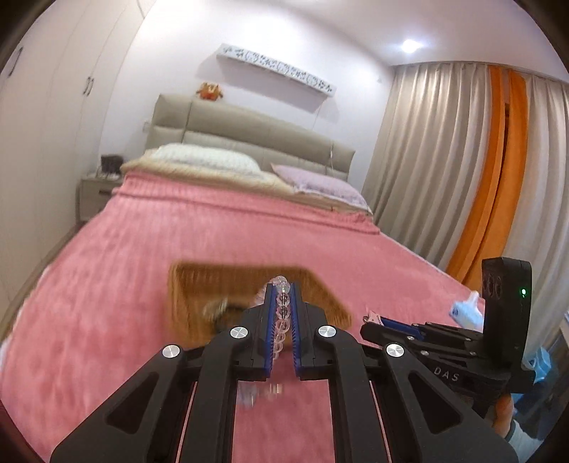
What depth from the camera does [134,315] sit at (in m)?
0.27

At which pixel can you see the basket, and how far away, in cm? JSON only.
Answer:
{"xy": [185, 285], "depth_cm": 35.4}

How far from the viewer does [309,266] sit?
2.092ft

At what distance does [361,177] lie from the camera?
2451 millimetres

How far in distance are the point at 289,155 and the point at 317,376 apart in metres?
1.90

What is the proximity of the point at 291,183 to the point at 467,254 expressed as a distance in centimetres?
152.5

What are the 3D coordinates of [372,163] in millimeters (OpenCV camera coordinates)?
(1061, -867, 2389)

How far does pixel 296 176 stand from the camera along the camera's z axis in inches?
55.43

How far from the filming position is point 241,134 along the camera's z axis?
1589mm

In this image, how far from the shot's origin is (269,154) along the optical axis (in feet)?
5.65

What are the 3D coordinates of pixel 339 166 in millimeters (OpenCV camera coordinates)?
(547, -688, 2057)

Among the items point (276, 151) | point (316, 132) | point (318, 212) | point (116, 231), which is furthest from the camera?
point (316, 132)

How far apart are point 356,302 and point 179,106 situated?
170.5cm

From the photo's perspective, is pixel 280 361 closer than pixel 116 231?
Yes

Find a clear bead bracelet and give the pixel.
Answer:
(283, 313)

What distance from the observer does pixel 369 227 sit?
1.44m

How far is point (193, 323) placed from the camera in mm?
302

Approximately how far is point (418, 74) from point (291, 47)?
1516 millimetres

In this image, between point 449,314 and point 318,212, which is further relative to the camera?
point 318,212
